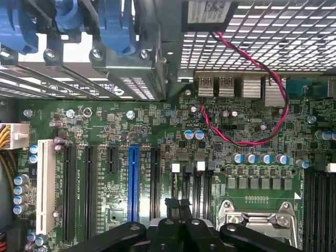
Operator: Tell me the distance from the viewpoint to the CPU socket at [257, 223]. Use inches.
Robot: 7.4 inches
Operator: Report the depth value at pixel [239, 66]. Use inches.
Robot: 5.9 inches
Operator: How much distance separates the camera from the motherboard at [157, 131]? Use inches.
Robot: 7.7 inches
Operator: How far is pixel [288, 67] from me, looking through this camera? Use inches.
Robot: 5.9 inches
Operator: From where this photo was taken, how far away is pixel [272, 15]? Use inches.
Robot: 3.2 inches
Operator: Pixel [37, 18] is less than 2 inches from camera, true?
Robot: no
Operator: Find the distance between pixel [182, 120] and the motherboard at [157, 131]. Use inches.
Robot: 1.0 inches
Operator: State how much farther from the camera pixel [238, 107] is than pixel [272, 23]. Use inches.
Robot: 4.2 inches
